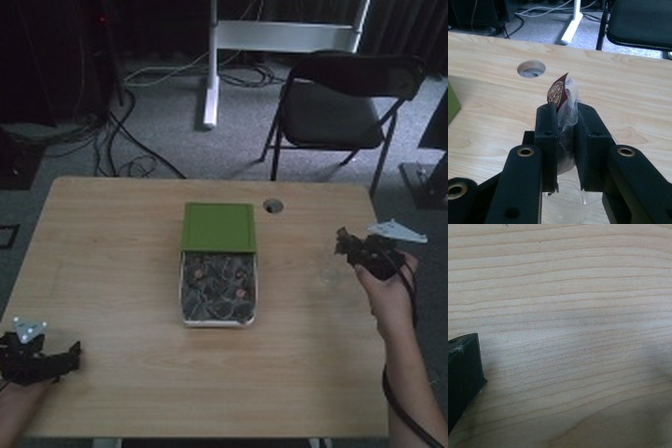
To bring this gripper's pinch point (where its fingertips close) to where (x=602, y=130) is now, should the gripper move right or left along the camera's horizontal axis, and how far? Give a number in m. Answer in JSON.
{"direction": "right", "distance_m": 0.017}

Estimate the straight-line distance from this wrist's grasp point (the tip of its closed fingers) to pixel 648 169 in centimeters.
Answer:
5.7

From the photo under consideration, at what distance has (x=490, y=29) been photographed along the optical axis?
1584 mm

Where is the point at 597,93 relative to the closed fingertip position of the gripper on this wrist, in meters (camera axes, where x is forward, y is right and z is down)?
(0.200, 0.057, -0.034)

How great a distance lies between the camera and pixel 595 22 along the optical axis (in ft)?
5.576

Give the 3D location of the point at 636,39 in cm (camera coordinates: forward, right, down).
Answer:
(75.3, 27.6, -26.1)

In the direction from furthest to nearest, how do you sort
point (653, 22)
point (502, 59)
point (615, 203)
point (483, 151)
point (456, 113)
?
point (653, 22) > point (502, 59) > point (456, 113) > point (483, 151) > point (615, 203)

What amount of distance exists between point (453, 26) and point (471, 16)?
0.545 feet

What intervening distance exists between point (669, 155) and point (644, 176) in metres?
0.215

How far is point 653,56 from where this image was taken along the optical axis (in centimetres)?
135.2

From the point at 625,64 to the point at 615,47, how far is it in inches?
45.98

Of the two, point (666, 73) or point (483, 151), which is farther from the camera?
point (666, 73)

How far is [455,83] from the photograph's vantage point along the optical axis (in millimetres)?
324

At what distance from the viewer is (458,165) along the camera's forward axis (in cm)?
22.9

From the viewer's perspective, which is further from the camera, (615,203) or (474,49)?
(474,49)

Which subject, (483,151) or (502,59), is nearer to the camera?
(483,151)

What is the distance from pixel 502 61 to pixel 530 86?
0.091 meters

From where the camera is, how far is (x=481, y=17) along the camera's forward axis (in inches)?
55.47

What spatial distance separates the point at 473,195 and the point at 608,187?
0.047 m

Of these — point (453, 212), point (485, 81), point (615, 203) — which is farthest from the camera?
point (485, 81)

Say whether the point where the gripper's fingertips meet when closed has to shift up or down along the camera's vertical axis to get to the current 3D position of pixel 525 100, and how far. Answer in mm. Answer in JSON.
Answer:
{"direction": "up", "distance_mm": 24}

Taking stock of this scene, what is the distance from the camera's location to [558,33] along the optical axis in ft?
5.263

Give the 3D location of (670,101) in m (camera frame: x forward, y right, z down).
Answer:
(0.304, 0.158, -0.015)

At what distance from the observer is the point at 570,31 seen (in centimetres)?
156.8

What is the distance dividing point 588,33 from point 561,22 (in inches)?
12.00

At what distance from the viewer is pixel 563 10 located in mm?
1837

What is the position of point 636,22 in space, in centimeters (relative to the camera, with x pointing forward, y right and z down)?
(81.3, 29.4, -34.8)
